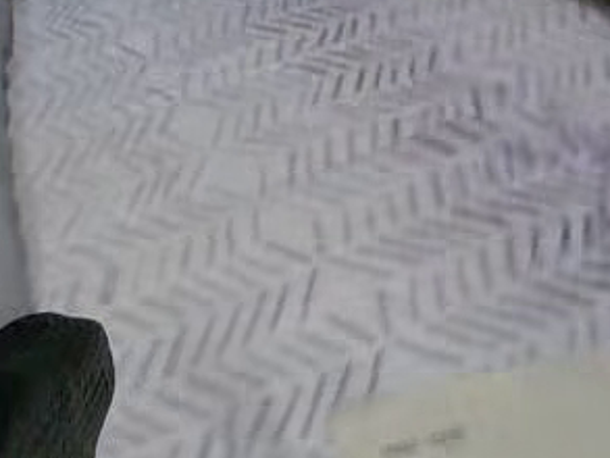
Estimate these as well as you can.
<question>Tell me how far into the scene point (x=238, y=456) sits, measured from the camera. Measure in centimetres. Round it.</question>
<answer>About 39 centimetres.</answer>
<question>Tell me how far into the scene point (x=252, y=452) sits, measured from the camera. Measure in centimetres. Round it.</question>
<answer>About 39 centimetres.</answer>
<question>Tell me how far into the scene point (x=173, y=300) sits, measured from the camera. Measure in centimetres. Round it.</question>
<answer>About 48 centimetres.</answer>
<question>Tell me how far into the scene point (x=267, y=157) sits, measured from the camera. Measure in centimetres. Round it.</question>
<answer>About 56 centimetres.</answer>
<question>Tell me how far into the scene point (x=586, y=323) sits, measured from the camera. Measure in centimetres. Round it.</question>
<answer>About 42 centimetres.</answer>
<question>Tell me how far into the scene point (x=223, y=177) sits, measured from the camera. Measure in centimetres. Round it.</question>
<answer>About 55 centimetres.</answer>
